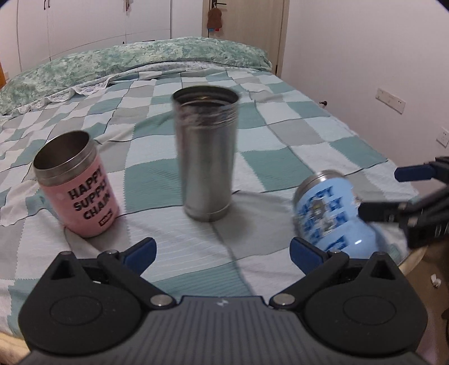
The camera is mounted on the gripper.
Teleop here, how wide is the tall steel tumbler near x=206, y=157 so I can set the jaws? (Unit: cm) 5.8
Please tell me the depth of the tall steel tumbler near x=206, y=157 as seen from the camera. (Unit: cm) 19.2
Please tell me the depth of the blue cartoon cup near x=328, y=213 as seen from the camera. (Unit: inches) 7.1
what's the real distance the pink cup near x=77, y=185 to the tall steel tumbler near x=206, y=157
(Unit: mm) 132
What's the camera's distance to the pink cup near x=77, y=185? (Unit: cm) 16.9
